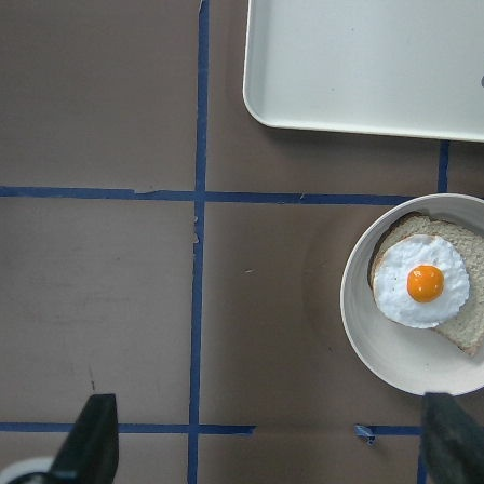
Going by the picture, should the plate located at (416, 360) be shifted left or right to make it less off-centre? left
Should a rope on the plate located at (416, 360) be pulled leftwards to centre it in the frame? yes
